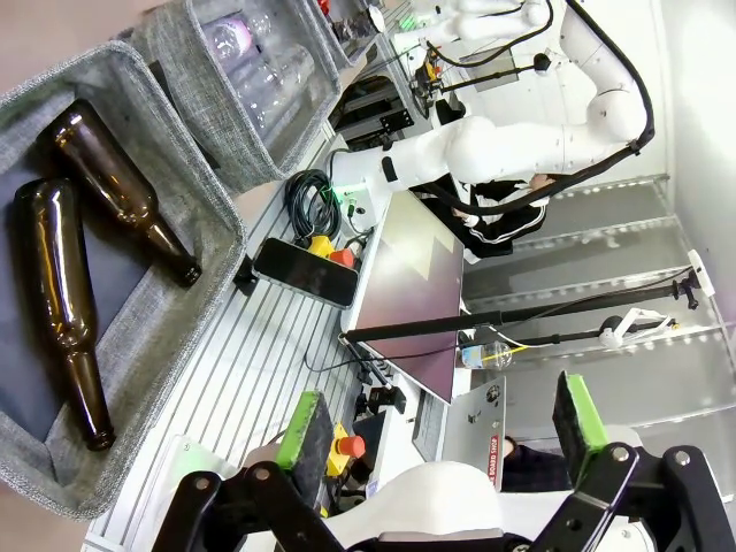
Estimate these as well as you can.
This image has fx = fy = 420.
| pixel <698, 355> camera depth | 2.20 metres |
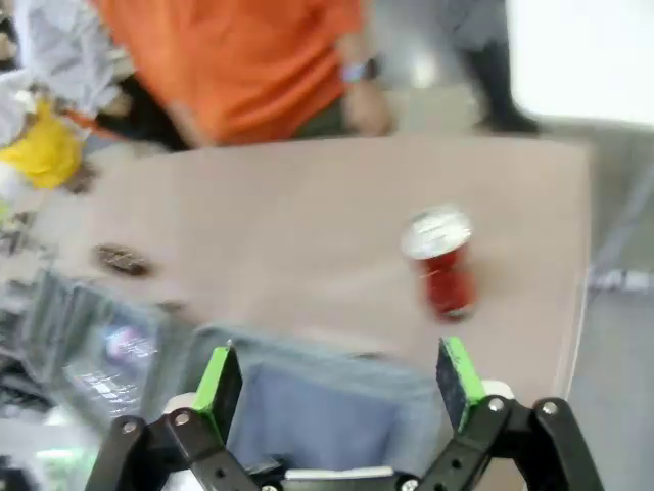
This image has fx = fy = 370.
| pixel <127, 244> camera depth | 0.72 metres |
